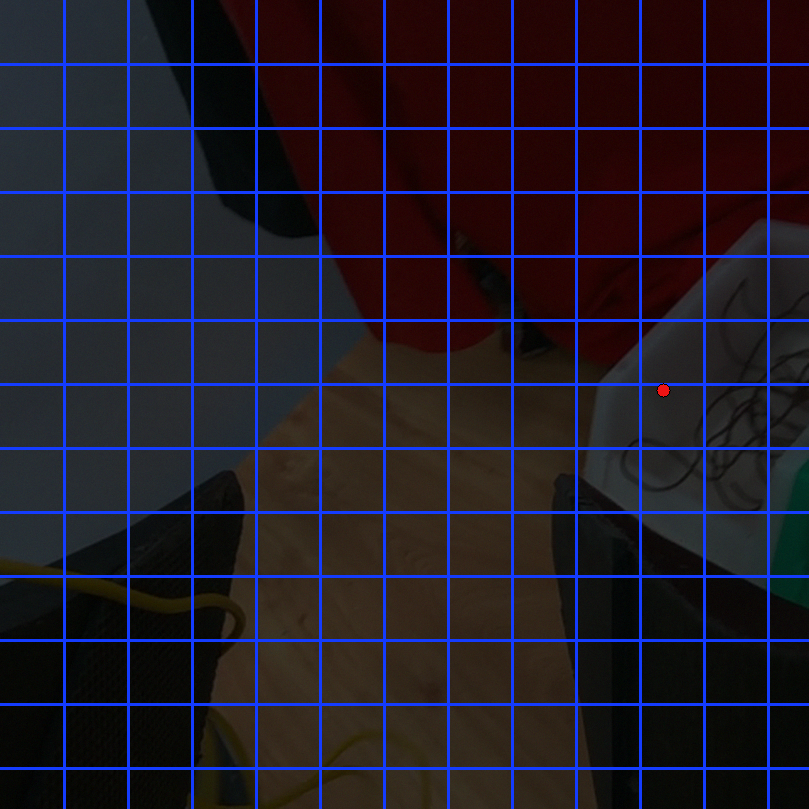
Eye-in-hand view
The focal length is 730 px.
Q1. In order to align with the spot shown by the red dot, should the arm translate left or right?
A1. right

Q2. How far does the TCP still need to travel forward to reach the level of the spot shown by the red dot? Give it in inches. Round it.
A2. 7 inches

